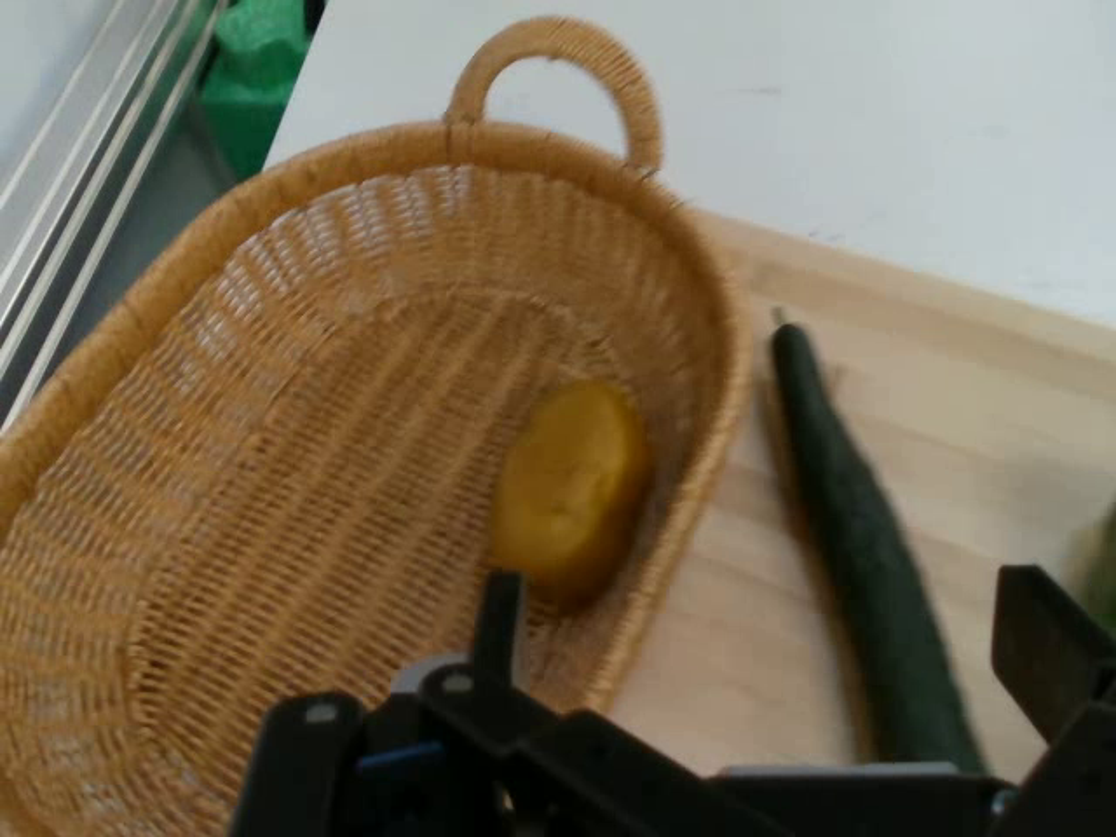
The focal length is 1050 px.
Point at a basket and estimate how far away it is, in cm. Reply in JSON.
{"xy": [246, 480], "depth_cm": 48.1}
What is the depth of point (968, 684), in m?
0.405
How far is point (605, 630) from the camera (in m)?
0.410
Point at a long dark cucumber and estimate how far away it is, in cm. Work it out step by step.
Pixel: (919, 724)
Opposite edges: (828, 566), (904, 541)
Span in pixels = √((904 - 828)² + (566 - 541)²) = 80 px
Real span ≈ 3.0 cm
Distance from the camera = focal length × real span / span in pixels = 1050 × 3.0 / 80 = 39.4 cm
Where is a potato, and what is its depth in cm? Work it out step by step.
Pixel: (576, 478)
Opposite edges: (540, 593), (603, 383)
Span in pixels = √((603 - 540)² + (593 - 383)²) = 219 px
Real span ≈ 9.0 cm
Distance from the camera = focal length × real span / span in pixels = 1050 × 9.0 / 219 = 43.2 cm
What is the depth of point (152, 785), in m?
0.402
